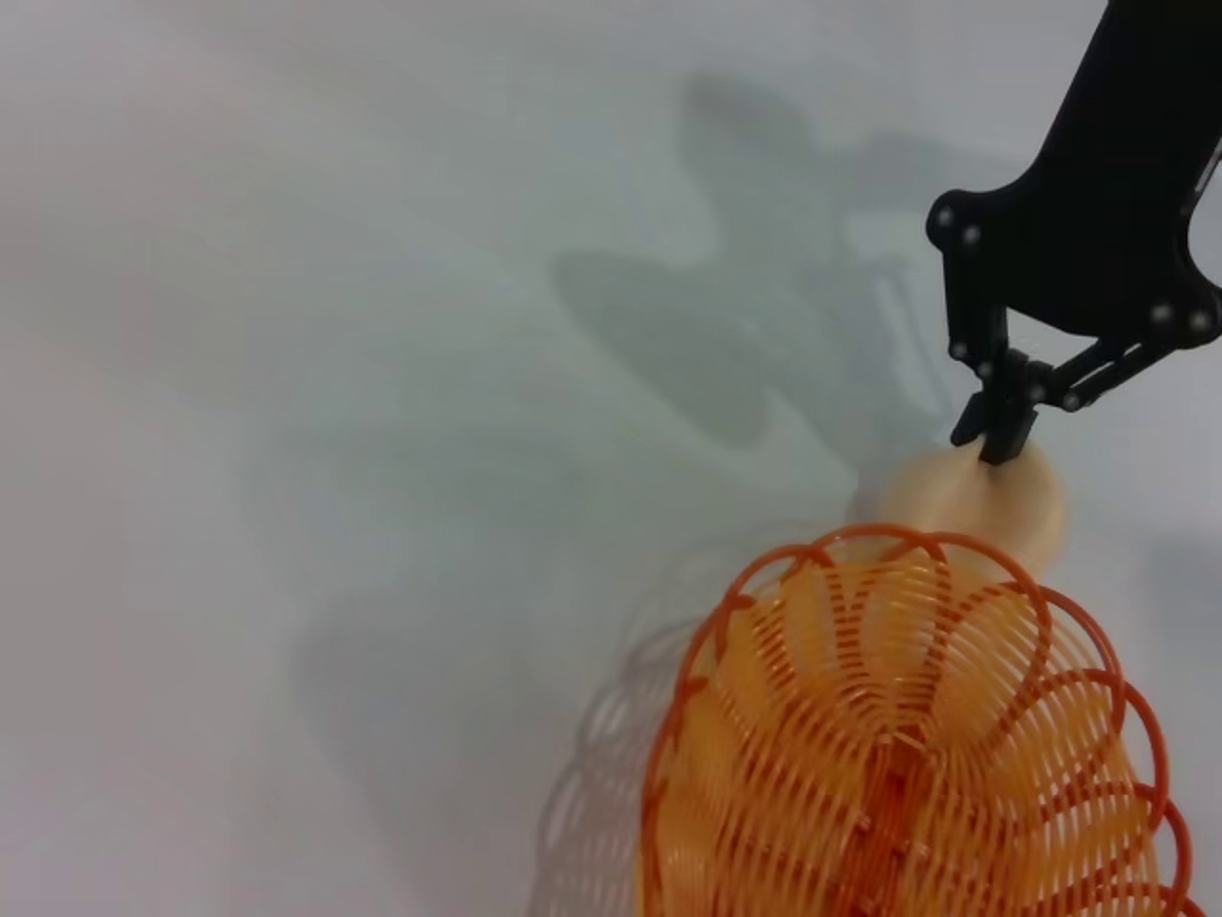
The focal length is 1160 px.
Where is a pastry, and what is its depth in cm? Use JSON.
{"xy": [984, 507], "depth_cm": 38.0}
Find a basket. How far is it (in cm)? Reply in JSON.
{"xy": [900, 736], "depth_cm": 32.1}
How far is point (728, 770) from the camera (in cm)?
29.6
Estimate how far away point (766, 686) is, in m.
0.32
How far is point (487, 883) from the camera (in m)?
0.28
